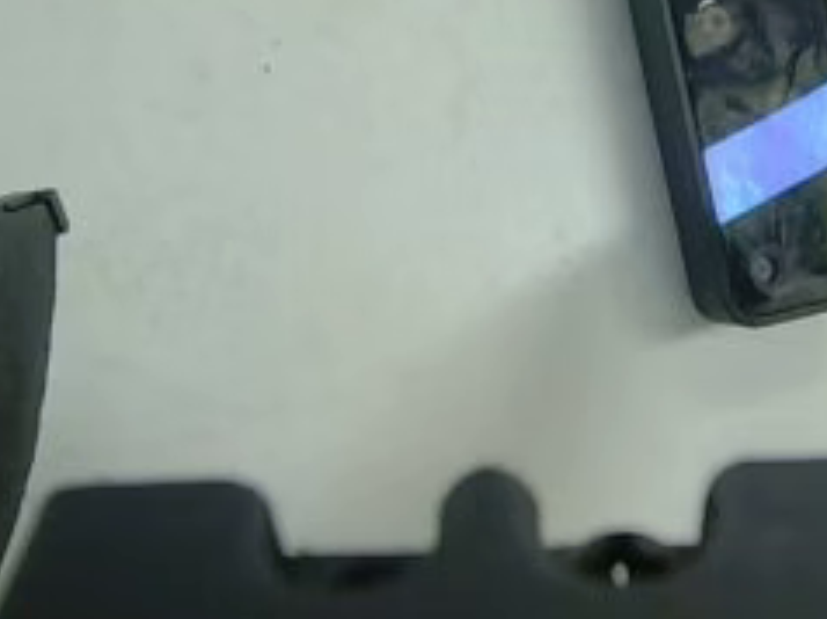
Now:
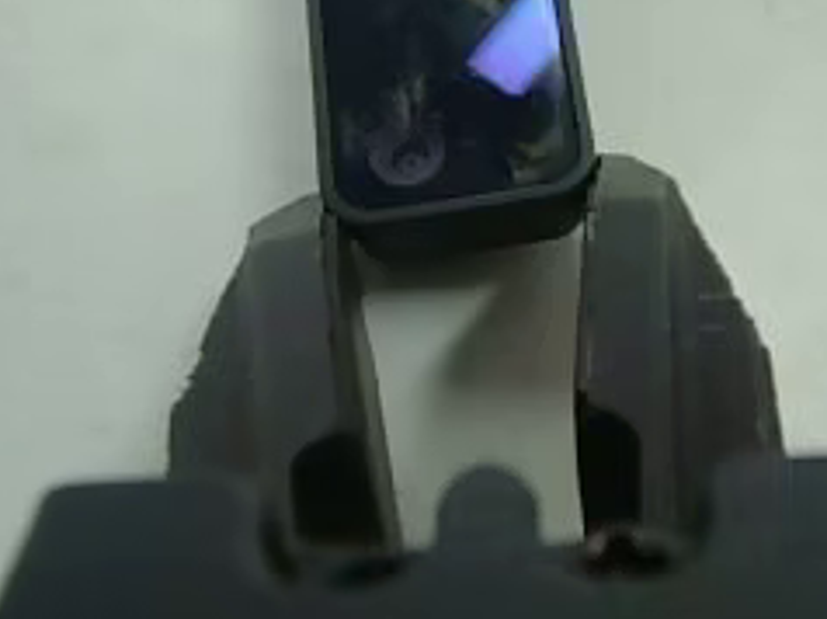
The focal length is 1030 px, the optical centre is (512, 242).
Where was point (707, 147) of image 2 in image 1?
hidden
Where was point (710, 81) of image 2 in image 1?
out of view
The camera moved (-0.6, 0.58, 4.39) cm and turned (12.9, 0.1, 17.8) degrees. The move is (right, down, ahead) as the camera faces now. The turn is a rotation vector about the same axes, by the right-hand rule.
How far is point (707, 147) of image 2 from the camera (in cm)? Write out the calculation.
Match in image 1: hidden, so can't triangulate
Depth by eye ≈ 14.7 cm
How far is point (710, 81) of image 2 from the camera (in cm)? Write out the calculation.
Match in image 1: out of view, so can't triangulate
Depth by eye ≈ 15.0 cm
